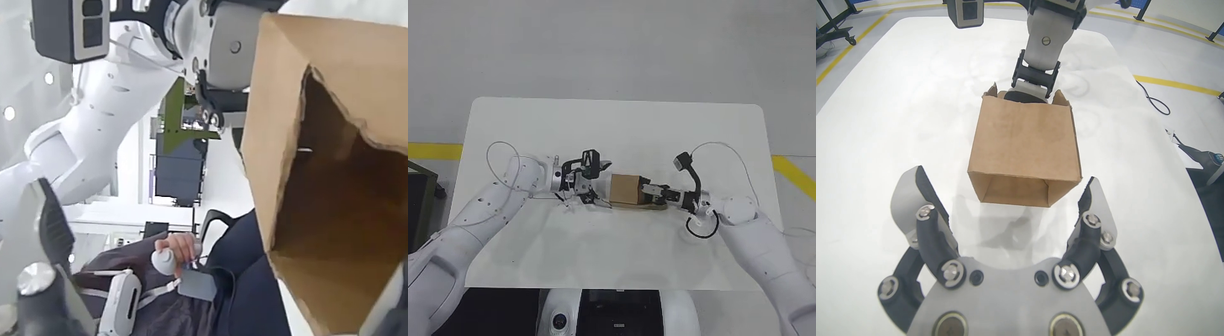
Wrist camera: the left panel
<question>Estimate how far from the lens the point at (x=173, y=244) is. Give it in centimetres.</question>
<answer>The depth is 88.5 centimetres.</answer>
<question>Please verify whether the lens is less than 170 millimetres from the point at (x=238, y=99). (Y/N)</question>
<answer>N</answer>
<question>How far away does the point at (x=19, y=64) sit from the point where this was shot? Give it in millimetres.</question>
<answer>It's 6219 millimetres away.</answer>
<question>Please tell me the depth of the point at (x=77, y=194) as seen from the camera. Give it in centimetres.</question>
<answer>Approximately 52.0 centimetres.</answer>
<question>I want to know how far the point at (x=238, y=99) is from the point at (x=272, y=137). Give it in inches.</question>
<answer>roughly 4.6 inches</answer>
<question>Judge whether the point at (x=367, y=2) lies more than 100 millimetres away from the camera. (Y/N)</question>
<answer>Y</answer>
